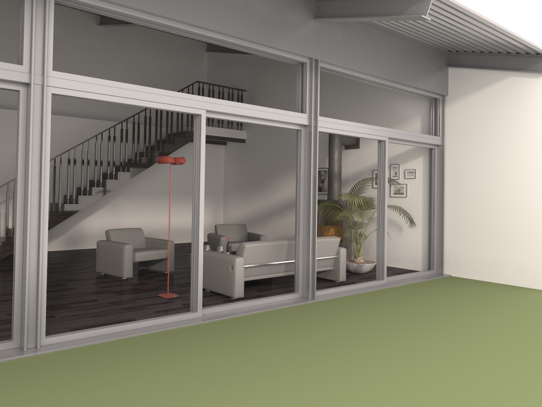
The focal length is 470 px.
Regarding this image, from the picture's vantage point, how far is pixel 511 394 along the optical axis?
3.19 m

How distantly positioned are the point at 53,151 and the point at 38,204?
708 centimetres

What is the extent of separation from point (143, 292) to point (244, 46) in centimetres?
341

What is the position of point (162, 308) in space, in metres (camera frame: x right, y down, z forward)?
(-1.25, 1.41, 5.38)

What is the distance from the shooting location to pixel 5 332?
4.38m

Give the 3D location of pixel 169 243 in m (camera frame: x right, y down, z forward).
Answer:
(-1.31, 0.75, 6.04)

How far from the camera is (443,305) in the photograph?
227 inches

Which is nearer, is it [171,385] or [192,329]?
[171,385]

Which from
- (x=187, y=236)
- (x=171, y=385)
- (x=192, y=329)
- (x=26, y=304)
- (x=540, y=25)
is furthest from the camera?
(x=187, y=236)

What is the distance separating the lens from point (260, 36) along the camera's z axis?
5417 millimetres

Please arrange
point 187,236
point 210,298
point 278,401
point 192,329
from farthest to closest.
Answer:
point 187,236
point 210,298
point 192,329
point 278,401

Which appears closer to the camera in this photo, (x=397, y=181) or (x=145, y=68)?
(x=397, y=181)

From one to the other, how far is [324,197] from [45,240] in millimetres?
6989

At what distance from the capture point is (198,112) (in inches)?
195

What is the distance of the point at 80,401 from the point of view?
9.74 ft

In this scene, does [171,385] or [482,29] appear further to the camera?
[482,29]

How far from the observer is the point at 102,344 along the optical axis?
409cm

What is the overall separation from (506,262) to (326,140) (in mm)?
4433

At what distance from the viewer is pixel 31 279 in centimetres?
390

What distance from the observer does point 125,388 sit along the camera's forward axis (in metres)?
3.18

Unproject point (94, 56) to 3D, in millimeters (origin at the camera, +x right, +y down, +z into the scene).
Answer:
(-4492, -3262, 11936)

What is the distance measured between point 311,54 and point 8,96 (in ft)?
26.4

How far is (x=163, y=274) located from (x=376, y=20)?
16.4ft
